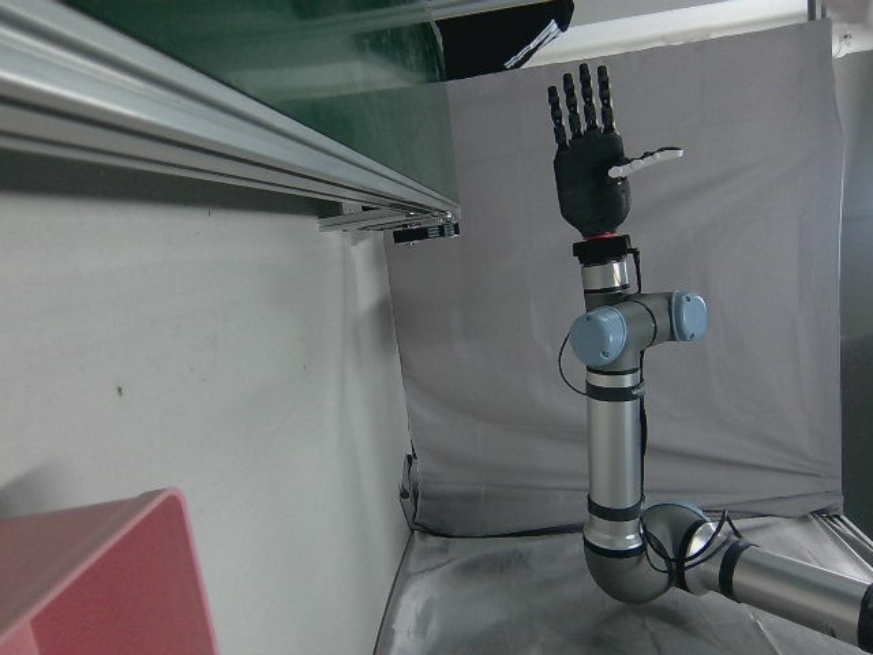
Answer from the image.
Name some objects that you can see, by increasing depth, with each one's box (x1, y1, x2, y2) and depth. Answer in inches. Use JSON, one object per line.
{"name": "pink plastic bin", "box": [0, 490, 217, 655], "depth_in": 13.2}
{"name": "gray cloth curtain", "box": [389, 22, 842, 535], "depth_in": 53.2}

